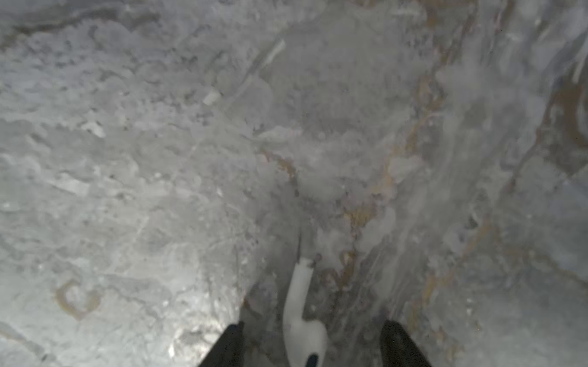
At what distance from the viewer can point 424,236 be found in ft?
0.319

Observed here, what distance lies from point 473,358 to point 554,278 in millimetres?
38

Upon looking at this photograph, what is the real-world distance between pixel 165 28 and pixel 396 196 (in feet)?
0.314

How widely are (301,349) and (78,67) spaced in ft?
0.377

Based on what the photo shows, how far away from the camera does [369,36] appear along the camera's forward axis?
97mm

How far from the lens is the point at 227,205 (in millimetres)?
101

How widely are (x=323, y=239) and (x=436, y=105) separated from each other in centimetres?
5.8

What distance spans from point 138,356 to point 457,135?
130 millimetres

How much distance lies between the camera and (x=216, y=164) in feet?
0.331

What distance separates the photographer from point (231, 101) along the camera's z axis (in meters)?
0.100

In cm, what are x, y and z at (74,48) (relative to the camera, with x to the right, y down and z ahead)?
(-7.4, -4.3, 10.3)

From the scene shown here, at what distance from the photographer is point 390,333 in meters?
0.089

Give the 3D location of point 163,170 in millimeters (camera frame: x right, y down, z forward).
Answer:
(-44, -4, 102)

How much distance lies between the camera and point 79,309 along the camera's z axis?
10.5cm

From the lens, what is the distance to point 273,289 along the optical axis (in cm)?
10.1

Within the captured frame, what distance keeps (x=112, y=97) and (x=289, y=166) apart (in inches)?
2.53

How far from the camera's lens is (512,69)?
0.094 m

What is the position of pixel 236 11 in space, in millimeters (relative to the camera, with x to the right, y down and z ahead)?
(-19, -55, 99)
